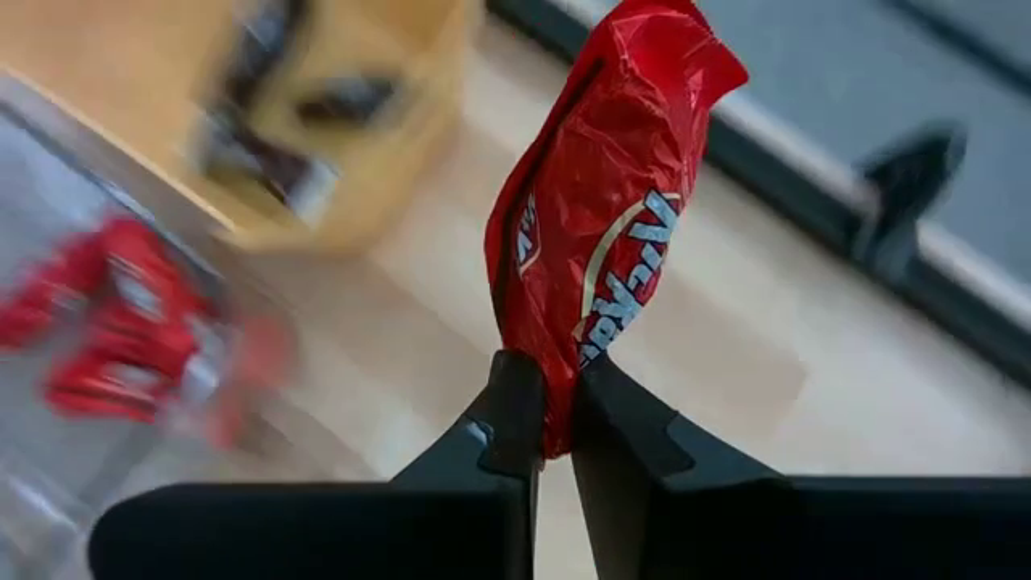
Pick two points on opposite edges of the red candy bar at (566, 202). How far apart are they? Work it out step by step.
True size ~ 3.0 cm
Edges: (511, 175), (665, 252)
Size in the image = sqrt((665 - 511)**2 + (252 - 175)**2) = 172 px
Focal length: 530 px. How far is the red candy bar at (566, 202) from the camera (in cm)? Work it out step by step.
Distance = focal length * true size / size in the image = 530 * 3.0 / 172 = 9.2 cm
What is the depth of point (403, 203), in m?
0.26
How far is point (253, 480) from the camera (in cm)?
23.7
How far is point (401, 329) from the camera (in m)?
0.25
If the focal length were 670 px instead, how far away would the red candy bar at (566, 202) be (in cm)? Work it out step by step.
Distance = focal length * true size / size in the image = 670 * 3.0 / 172 = 11.7 cm
